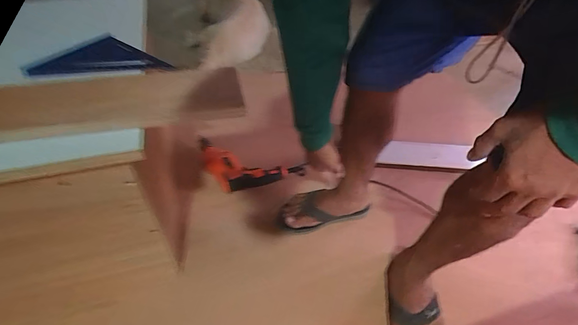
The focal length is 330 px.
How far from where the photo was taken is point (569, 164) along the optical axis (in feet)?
1.079

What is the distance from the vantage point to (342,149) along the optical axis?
2.465ft

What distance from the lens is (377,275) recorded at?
0.786 metres

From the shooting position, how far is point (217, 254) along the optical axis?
0.812 metres

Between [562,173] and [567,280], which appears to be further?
[567,280]

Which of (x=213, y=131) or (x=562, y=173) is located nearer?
(x=562, y=173)

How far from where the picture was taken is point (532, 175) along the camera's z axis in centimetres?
34.6

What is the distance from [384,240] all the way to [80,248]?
680 millimetres

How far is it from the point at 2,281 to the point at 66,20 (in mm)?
513

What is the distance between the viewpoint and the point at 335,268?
0.778m

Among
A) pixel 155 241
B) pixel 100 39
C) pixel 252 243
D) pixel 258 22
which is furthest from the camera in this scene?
pixel 258 22

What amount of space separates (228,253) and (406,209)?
19.12 inches

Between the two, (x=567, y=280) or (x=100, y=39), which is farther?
(x=567, y=280)

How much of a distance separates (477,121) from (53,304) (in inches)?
55.61

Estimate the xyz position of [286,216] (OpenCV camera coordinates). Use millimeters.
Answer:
(-8, 142, 855)

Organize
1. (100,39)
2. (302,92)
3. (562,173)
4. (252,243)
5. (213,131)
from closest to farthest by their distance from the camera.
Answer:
(562,173), (302,92), (100,39), (252,243), (213,131)

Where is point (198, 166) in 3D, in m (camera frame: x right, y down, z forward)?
(-0.307, 0.013, 1.116)

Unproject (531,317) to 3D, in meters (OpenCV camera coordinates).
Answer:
(0.541, 0.345, 0.728)

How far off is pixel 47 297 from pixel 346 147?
713mm

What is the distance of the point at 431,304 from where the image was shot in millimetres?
691

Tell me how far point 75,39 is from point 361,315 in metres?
0.790

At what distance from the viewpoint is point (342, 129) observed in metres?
0.727

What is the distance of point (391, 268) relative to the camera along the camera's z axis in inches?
29.82
